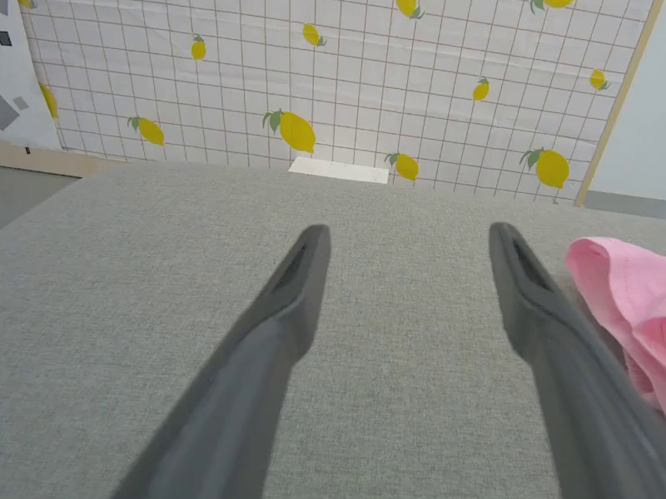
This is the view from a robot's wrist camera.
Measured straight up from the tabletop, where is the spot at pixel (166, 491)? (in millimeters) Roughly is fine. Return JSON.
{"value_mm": 136}
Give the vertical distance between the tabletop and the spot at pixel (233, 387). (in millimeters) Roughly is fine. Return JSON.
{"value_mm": 134}
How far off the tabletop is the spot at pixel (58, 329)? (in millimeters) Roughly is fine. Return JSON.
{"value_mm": 0}
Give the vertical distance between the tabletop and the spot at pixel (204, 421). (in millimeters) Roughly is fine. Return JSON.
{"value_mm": 135}
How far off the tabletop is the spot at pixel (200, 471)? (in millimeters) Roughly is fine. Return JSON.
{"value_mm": 135}
